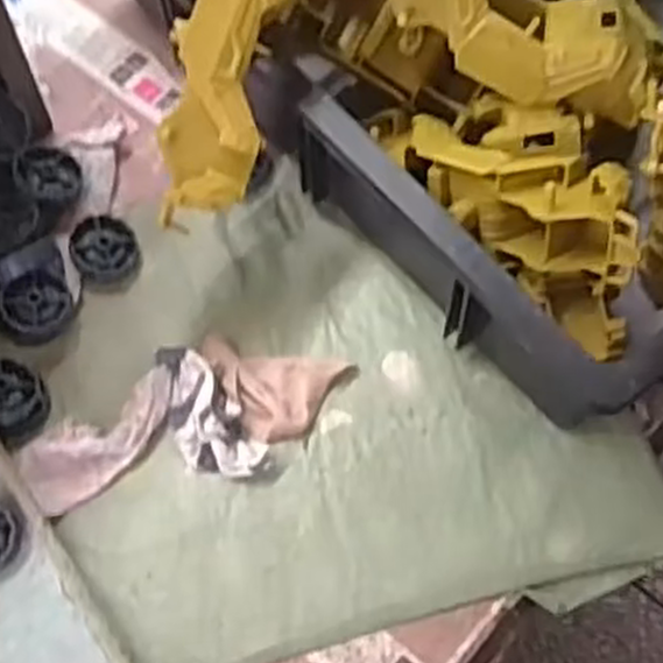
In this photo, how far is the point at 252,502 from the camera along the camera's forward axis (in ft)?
1.641

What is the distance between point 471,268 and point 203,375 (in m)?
0.162

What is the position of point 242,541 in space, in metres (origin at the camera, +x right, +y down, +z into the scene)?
(-0.048, 0.113, 0.491)

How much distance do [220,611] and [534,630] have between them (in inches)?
30.58

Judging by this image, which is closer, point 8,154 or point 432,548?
point 432,548

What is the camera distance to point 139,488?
0.506 meters

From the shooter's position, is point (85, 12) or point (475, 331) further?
point (85, 12)

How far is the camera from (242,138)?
1.544 feet

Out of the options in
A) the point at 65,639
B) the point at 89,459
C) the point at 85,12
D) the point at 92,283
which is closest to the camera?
the point at 65,639

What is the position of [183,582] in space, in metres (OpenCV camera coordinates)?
(-0.079, 0.133, 0.480)

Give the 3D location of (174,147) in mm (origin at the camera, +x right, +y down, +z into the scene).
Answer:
(-77, -88, 471)

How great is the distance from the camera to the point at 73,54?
0.644 m

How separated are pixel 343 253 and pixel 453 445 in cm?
13.6

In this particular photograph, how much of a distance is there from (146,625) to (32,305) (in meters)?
0.193

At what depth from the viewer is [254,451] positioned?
1.643 feet

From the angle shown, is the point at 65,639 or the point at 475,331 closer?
the point at 65,639

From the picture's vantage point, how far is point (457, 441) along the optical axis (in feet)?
1.663

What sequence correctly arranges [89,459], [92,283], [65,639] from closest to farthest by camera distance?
1. [65,639]
2. [89,459]
3. [92,283]

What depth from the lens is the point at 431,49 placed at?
1.742ft

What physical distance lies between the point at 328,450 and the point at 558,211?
0.567ft

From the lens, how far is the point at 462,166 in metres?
0.484

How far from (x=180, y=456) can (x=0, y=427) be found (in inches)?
3.80

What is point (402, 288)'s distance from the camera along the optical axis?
0.549 meters
